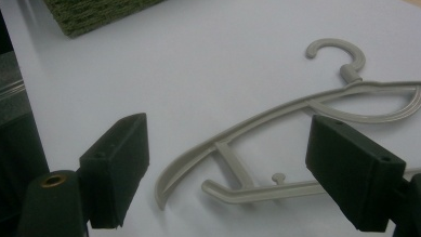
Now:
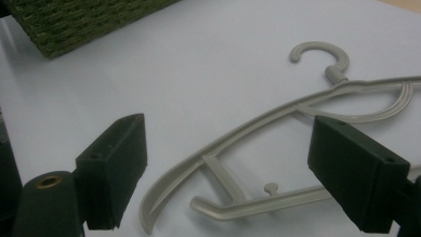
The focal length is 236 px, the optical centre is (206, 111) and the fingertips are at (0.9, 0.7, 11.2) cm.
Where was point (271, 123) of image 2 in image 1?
[282, 117]
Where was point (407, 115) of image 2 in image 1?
[418, 118]
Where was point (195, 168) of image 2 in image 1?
[207, 153]
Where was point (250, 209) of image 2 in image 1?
[257, 195]
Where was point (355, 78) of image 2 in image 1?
[370, 78]
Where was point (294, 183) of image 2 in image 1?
[301, 175]
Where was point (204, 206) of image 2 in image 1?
[214, 189]
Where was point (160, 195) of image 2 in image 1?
[174, 176]
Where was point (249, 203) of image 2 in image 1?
[256, 190]
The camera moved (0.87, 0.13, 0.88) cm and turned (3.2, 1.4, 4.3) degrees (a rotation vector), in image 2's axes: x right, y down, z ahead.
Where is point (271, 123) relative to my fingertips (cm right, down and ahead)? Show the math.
Same point in image 1: (282, 117)
Lens distortion: small
Corrected for the turn = (282, 117) rotated by (-3.2, -1.4, -4.3) degrees = (277, 125)
Shift in x = 277 - 271 = 6 px, too small to triangulate
Depth ~ 23.0 cm
Right of the camera = (x - centre x) * depth / focal length = (271 - 206) * 23.0 / 236 = 6.3 cm
Down from the camera = (y - centre y) * depth / focal length = (123 - 111) * 23.0 / 236 = 1.2 cm
From the fingertips = (right, down, depth) - fingertips = (6.3, 1.2, 23.0) - (0.9, 0.7, 11.2) = (5.4, 0.5, 11.8) cm
If I closed now, would that point be between the fingertips? no
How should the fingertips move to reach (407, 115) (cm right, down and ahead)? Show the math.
Same point in image 1: (418, 118)
Lens distortion: small
Corrected for the turn = (418, 118) rotated by (-3.2, -1.4, -4.3) degrees = (408, 116)
Shift in x = 408 - 407 = 1 px, too small to triangulate
Depth ~ 22.2 cm
Right of the camera ~ 19.1 cm
Down from the camera ~ 0.4 cm
From the fingertips = (right, down, depth) - fingertips = (19.1, 0.4, 22.2) - (0.9, 0.7, 11.2) = (18.2, -0.3, 11.0) cm
If I closed now, would that point be between the fingertips? no
